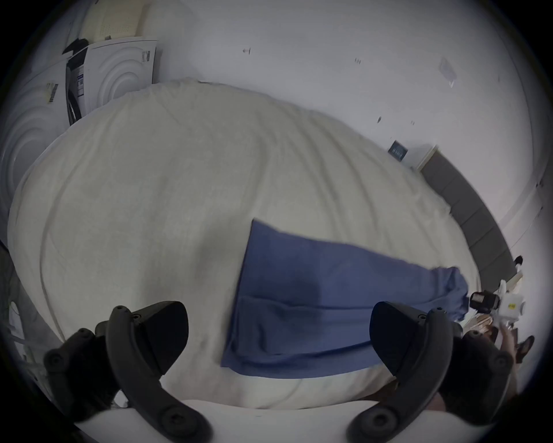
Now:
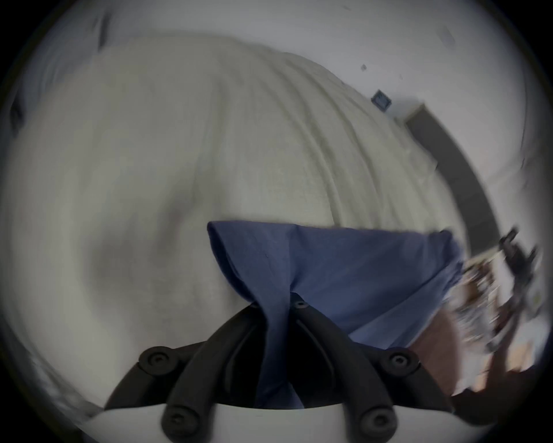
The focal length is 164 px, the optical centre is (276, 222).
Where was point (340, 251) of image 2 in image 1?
[334, 258]
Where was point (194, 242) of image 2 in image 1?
[238, 234]
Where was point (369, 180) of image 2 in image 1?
[368, 217]
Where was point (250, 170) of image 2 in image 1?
[277, 201]
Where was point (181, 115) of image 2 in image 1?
[234, 159]
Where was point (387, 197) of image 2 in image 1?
[386, 232]
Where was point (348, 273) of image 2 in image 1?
[341, 275]
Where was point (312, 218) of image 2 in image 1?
[316, 235]
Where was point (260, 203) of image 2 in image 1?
[282, 221]
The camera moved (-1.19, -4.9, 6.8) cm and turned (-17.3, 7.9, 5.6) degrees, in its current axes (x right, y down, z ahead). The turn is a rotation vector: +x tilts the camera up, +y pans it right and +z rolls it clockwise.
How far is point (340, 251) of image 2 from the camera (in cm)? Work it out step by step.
Match in image 1: (334, 258)
Lens distortion: small
Corrected for the turn = (334, 258) rotated by (17.3, -7.9, -5.6) degrees = (310, 203)
Disparity in y = 203 - 251 = -48 px
Pixels from centre = 203 - 222 = -19 px
Depth = (focal length * move down - pixels from centre * move ahead) / disparity = (164 * (-4.9) - (-19) * 6.8) / (-48) = (-803.6 - (-129.2)) / (-48) = -674.4 / (-48) = 14.0 cm
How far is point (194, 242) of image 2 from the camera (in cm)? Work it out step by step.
Match in image 1: (238, 234)
Lens distortion: too large to triangulate
Estimated depth: about 10.8 cm
